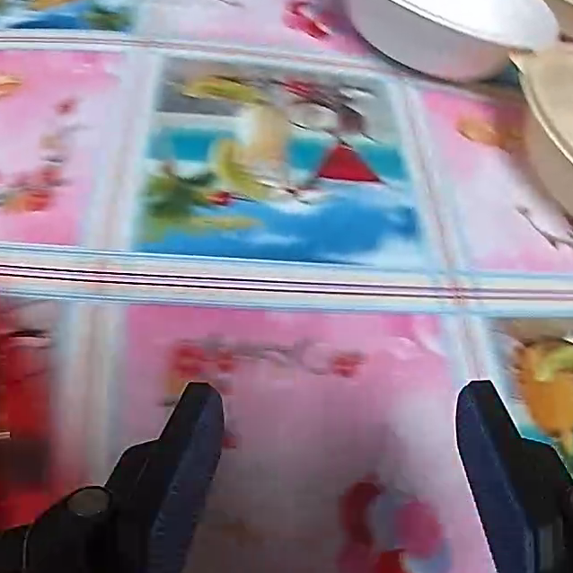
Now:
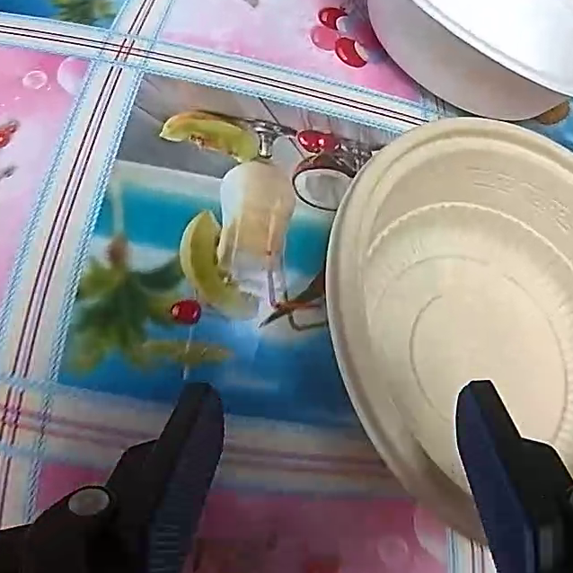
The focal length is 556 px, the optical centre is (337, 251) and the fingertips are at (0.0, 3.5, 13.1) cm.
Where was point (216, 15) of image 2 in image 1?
[212, 16]
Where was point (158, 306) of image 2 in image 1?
[201, 197]
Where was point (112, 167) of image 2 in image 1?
[154, 117]
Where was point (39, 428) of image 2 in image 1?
[124, 282]
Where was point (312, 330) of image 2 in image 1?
[317, 204]
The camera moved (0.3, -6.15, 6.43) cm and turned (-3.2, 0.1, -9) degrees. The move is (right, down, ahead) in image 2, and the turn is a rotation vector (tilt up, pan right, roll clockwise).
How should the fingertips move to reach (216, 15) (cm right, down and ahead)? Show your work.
Same point in image 1: (212, 16)
Lens distortion: too large to triangulate
Estimated depth ≈ 24.0 cm
Right of the camera ≈ -5.7 cm
Down from the camera ≈ -11.1 cm
From the fingertips = (right, down, depth) - fingertips = (-5.7, -11.1, 24.0) - (0.0, 3.5, 13.1) = (-5.7, -14.6, 10.9) cm
If I closed now, would that point be between the fingertips? no
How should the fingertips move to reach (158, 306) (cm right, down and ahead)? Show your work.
Same point in image 1: (201, 197)
Lens distortion: small
Without the rotation = (201, 197) rotated by (3.2, -0.1, 9) degrees = (212, 145)
Disparity in y = 145 - 306 = -161 px
Pixels from centre = 145 - 251 = -106 px
Depth = (focal length × move down - pixels from centre × move ahead) / disparity = (556 × (-6.15) - (-106) × 6.43) / (-161) = (-3419.4 - (-681.58)) / (-161) = -2737.82 / (-161) = 17.0 cm
Right of the camera ≈ -5.7 cm
Down from the camera ≈ 1.8 cm
From the fingertips = (right, down, depth) - fingertips = (-5.7, 1.8, 17.0) - (0.0, 3.5, 13.1) = (-5.7, -1.7, 3.9) cm
If I closed now, would that point be between the fingertips? no
